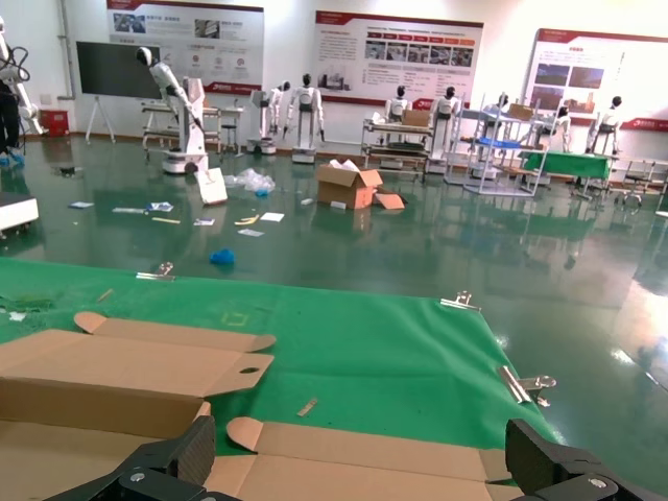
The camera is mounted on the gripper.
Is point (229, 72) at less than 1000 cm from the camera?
yes
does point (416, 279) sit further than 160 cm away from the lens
yes
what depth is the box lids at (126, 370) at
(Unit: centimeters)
47.6 cm
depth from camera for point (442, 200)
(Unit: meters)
5.114 m
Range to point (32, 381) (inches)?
16.8 in
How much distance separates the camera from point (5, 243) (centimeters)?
274.4 cm
